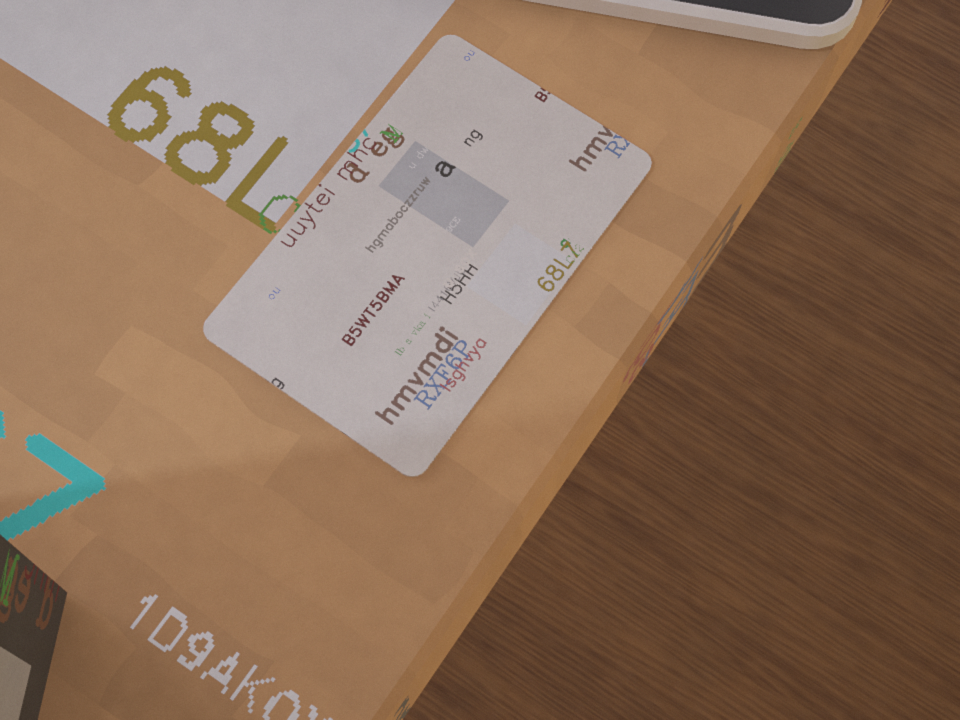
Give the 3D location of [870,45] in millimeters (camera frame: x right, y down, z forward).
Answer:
(289, -233, 1124)

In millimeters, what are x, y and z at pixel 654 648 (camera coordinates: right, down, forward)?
(111, 183, 965)

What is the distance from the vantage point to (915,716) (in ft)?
3.126

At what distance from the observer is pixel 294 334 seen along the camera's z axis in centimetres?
30.3

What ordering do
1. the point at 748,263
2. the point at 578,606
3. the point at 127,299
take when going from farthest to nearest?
1. the point at 748,263
2. the point at 578,606
3. the point at 127,299

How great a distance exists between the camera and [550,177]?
0.316m

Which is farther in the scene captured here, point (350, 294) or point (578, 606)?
point (578, 606)

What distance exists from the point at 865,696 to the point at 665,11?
72.4 centimetres

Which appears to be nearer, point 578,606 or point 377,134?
point 377,134

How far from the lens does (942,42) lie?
1.125 m

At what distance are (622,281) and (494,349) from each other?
0.030 meters

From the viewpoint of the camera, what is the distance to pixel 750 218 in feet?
3.518

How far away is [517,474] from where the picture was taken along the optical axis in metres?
0.294

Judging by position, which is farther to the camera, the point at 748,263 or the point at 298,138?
the point at 748,263

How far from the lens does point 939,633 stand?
0.971 meters

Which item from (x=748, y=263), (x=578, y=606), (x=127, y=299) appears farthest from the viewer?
(x=748, y=263)

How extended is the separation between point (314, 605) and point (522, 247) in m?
0.084

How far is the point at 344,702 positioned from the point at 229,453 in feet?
0.174

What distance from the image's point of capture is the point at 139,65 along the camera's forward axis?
325 mm

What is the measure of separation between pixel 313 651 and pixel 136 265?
8.7 cm

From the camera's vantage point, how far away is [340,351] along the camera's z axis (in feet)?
0.990

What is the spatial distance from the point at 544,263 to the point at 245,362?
63mm

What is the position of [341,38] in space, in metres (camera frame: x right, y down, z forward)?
(-0.030, -0.069, 0.328)
